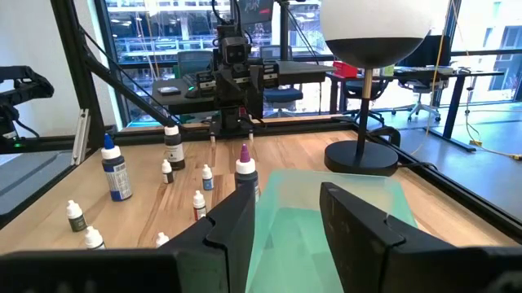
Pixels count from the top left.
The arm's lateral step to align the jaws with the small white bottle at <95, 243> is 22.2 centimetres left.
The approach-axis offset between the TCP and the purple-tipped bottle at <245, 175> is 23.6 centimetres.
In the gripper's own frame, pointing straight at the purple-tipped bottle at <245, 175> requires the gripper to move down.
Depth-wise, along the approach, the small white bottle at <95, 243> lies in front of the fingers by 16.7 centimetres.
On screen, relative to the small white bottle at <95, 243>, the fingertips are higher.
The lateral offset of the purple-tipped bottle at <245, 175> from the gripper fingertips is 3.8 centimetres left.
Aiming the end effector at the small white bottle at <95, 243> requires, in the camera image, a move down.
